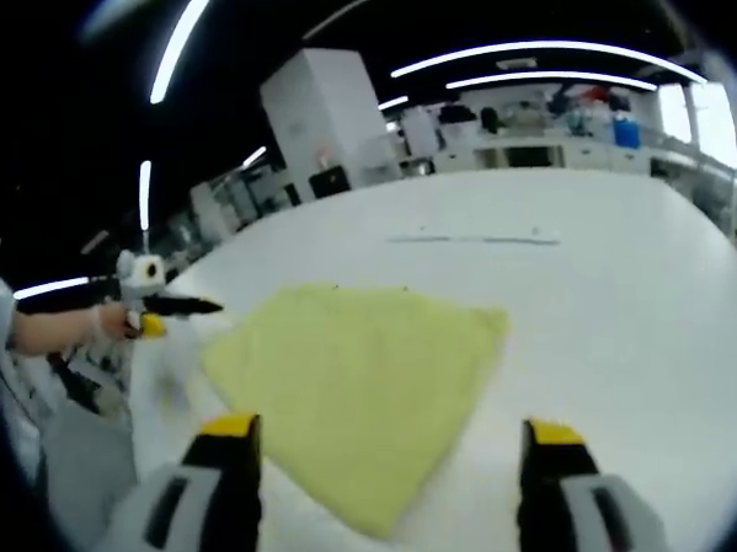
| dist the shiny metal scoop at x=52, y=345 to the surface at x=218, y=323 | not in frame |
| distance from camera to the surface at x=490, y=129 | 3.9 m |
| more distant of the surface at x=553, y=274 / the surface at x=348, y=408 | the surface at x=553, y=274 |
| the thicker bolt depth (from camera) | not found |
